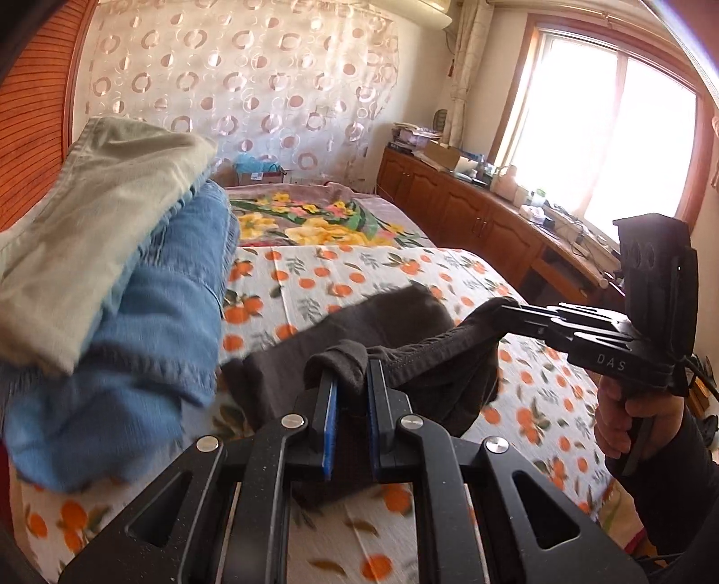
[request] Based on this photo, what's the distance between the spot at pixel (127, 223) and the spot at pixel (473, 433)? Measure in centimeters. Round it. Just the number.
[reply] 29
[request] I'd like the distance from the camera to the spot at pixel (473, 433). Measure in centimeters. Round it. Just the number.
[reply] 21
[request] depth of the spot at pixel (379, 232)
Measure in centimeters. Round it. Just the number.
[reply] 113
